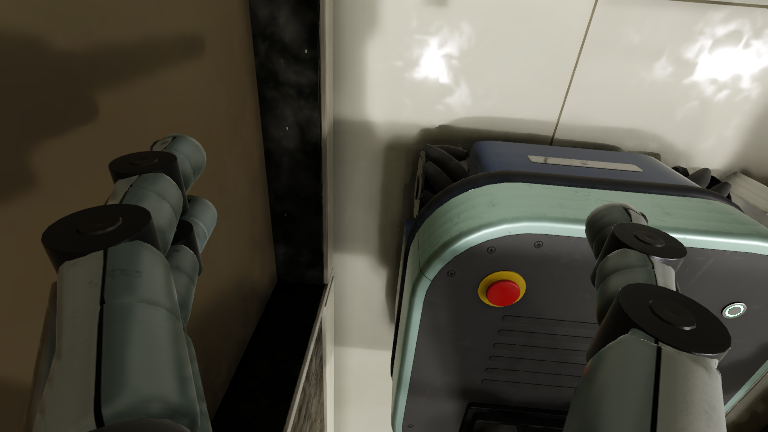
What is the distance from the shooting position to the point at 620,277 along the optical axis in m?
0.090

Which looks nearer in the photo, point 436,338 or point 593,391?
point 593,391

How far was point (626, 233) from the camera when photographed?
0.104 metres

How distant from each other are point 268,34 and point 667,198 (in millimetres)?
491

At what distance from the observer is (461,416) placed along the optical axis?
48.7 cm

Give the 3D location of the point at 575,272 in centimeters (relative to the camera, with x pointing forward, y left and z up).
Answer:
(35.6, -18.9, -5.6)

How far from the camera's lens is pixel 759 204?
0.495 m

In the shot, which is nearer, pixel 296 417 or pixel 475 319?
pixel 475 319

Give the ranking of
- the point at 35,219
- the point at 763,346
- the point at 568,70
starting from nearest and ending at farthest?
1. the point at 35,219
2. the point at 763,346
3. the point at 568,70

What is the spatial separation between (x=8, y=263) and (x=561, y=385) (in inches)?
20.33

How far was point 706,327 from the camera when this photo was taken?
7.2cm

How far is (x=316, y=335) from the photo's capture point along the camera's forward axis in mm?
569

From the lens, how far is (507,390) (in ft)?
1.490

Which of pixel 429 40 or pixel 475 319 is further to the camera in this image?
pixel 429 40

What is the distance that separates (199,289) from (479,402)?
36.8cm

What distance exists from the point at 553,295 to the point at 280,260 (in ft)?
1.407

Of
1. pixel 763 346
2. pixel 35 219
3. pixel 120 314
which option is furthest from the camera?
pixel 763 346

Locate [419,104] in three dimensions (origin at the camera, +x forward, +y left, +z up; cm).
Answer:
(52.7, -5.2, 16.2)

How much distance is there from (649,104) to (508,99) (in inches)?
7.74

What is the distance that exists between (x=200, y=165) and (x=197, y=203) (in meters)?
0.016

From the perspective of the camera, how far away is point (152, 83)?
269mm

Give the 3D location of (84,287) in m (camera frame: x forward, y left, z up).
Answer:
(0.058, 0.048, -0.011)

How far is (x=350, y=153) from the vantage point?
0.571 metres
